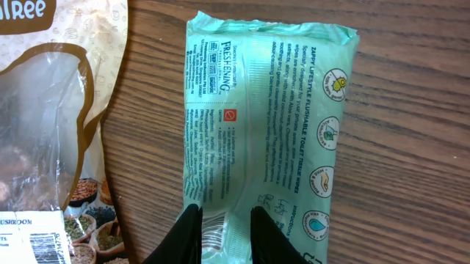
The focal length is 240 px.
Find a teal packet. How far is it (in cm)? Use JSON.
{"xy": [268, 70], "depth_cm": 9.4}
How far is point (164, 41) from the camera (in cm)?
13.8
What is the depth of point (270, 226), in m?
0.074
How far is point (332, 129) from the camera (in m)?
0.093
